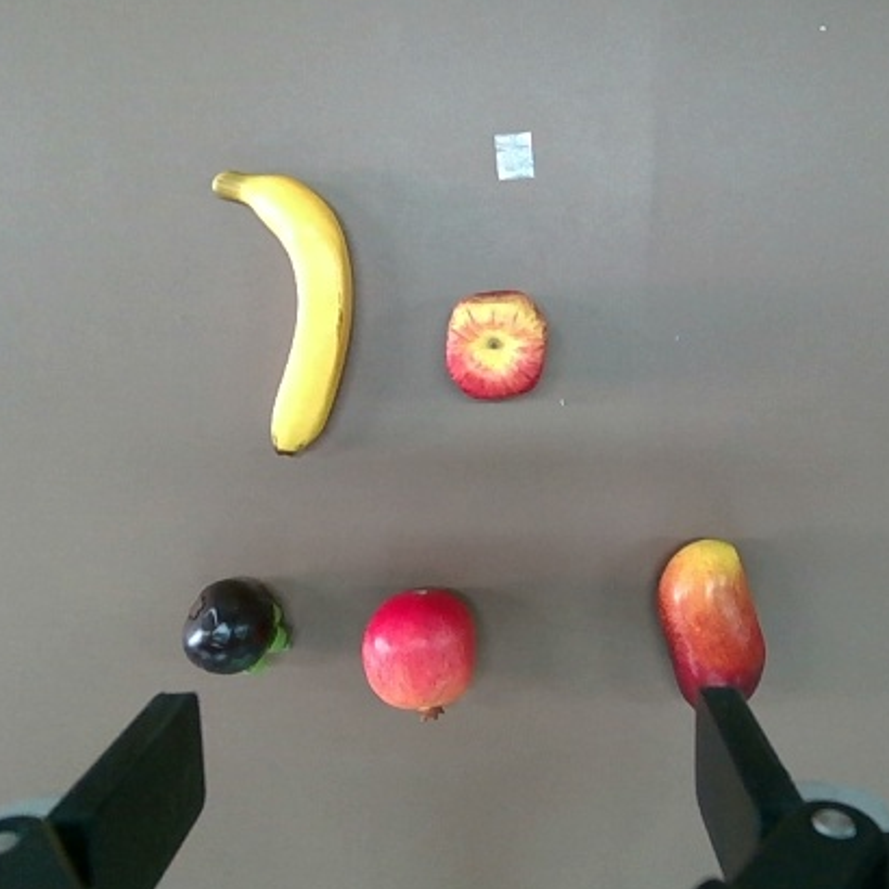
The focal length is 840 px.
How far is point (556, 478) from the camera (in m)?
0.589
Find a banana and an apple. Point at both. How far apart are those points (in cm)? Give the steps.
Banana: pixel (287, 207), depth ≈ 53.8 cm
Apple: pixel (497, 328), depth ≈ 51.5 cm
Offset across the image ≈ 15.7 cm
Depth offset = 53.8 - 51.5 = 2.3 cm
Total distance = √(offset across the image² + depth offset²) = √(15.7² + 2.3²) = 15.9 cm
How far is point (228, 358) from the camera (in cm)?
58.3
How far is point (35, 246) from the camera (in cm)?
57.5
